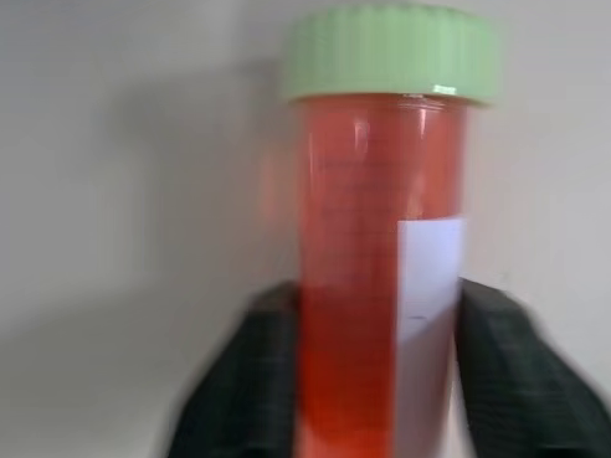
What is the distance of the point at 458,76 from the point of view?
0.080 metres

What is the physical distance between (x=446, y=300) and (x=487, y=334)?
12mm

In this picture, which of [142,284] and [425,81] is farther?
[142,284]

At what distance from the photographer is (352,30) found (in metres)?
0.077

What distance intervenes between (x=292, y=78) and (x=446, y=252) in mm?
40

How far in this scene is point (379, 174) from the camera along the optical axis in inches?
3.17

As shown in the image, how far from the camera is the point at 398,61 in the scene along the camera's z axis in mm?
76

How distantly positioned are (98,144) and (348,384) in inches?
2.93

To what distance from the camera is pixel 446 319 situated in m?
0.087

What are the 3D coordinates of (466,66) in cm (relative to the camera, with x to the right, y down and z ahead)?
(2.7, -2.7, 8.2)

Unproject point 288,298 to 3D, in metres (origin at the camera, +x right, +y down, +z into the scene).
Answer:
(-0.003, 0.013, 0.090)

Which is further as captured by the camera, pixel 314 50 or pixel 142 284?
pixel 142 284

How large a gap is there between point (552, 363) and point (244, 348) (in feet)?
0.152

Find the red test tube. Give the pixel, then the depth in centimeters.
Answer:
(376, 314), 8.4 centimeters

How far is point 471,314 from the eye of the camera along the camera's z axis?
8.4cm

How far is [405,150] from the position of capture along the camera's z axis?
0.264 ft

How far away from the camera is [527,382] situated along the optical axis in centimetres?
6.5
